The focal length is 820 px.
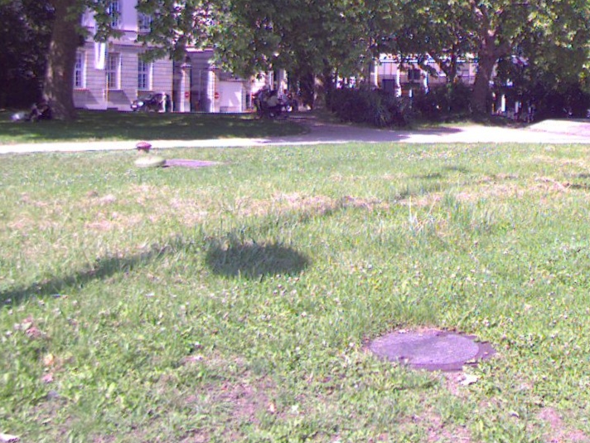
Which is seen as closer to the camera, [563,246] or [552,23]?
[563,246]

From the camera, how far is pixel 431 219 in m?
6.76

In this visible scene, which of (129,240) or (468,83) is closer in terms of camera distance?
(129,240)

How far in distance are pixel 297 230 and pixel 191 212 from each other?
95cm

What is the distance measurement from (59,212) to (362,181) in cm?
352

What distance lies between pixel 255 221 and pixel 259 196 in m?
1.42

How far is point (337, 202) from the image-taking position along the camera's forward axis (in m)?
7.31

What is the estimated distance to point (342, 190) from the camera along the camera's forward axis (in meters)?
8.27

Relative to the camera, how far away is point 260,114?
3146 cm

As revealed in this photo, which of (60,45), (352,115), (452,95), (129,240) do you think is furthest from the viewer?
(452,95)

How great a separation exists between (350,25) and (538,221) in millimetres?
20182

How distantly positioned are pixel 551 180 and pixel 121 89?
6241 centimetres

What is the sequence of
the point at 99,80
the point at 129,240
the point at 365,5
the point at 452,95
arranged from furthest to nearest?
the point at 99,80, the point at 452,95, the point at 365,5, the point at 129,240

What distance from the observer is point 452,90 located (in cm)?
4555

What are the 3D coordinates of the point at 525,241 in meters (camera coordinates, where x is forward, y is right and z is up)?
(6.11, 1.76, -0.16)

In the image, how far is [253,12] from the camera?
24680 mm

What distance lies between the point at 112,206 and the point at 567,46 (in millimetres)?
38624

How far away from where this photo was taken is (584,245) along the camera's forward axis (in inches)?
239

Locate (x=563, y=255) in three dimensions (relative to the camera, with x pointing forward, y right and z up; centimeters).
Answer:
(579, 195, -25)

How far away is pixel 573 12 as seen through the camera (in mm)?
36864

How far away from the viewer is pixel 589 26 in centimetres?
3706

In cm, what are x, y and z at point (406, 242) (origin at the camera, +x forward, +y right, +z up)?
(602, 83, -15)
